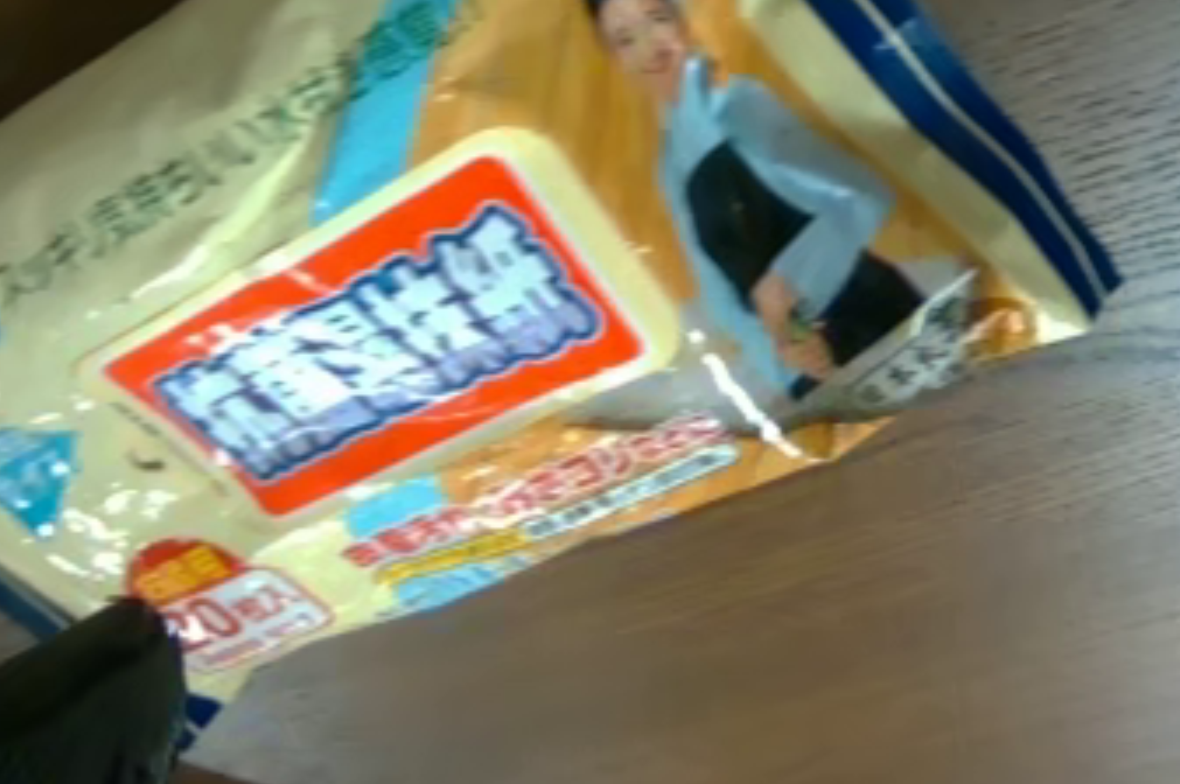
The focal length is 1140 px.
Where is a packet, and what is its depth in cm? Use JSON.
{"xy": [537, 208], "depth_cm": 16.4}
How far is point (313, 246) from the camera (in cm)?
16.6
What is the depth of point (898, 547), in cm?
25.7
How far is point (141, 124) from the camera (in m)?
0.165
